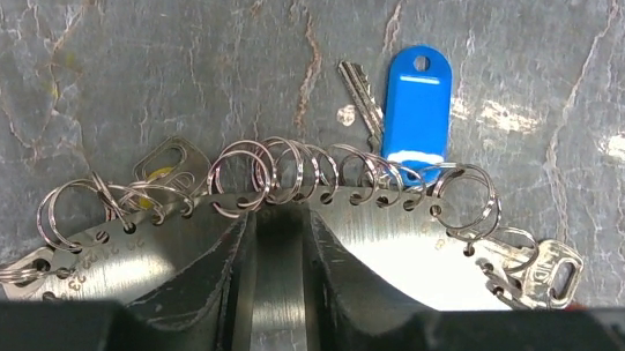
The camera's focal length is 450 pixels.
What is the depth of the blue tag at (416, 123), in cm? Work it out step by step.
True size ~ 4.3 cm
Opposite edges: (412, 169), (423, 46)
Size in pixels = sqrt((423 - 412)**2 + (169 - 46)**2) = 123 px
Distance = focal length * true size / size in pixels = 450 * 4.3 / 123 = 15.7 cm
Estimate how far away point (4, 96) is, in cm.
15.4
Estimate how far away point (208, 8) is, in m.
0.156
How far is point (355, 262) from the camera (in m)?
0.103
